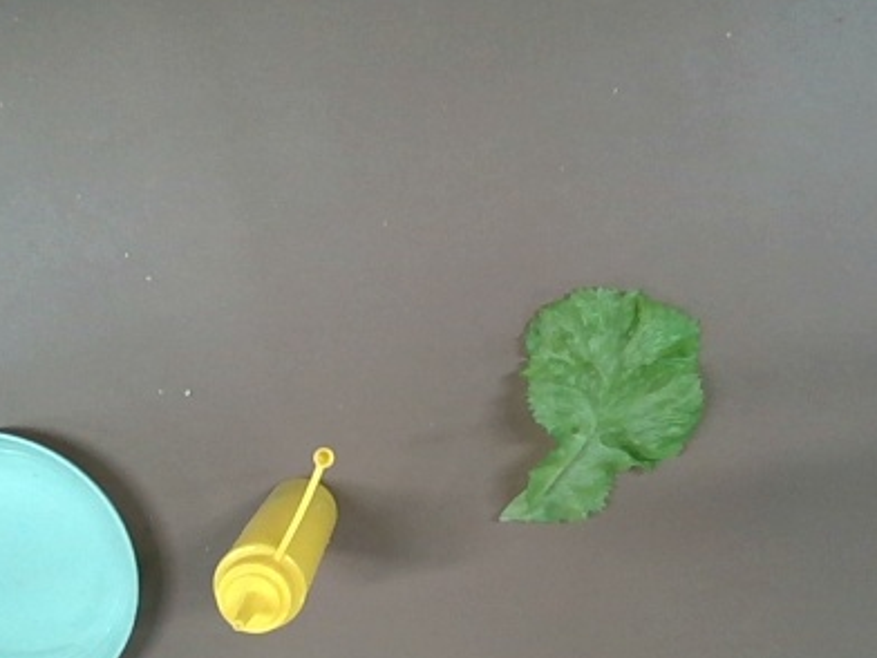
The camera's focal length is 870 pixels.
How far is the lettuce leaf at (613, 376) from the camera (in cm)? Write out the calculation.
Real span ≈ 14.3 cm
Opposite edges: (595, 514), (625, 292)
Apparent span = sqrt((625 - 595)^2 + (514 - 292)^2) = 224 px
Depth = focal length * real span / apparent span = 870 * 14.3 / 224 = 55.5 cm
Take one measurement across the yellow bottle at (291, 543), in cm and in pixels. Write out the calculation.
Real span ≈ 4.3 cm
Opposite edges: (250, 523), (320, 558)
Apparent span = sqrt((320 - 250)^2 + (558 - 523)^2) = 78 px
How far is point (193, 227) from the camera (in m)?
0.546
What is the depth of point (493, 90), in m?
0.523
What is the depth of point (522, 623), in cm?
59.0
